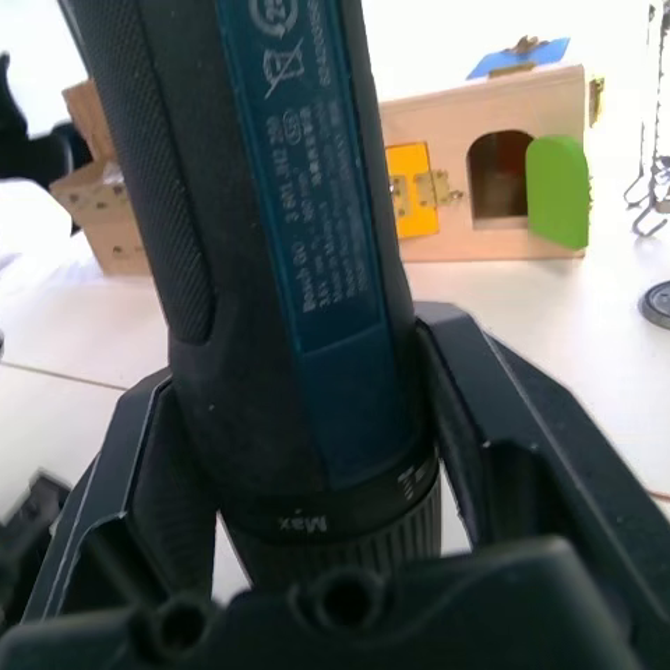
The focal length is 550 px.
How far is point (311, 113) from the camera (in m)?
0.06
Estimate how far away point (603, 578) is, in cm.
6.4
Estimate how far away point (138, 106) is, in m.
0.06
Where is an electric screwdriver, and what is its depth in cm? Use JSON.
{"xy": [239, 103], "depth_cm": 5.9}
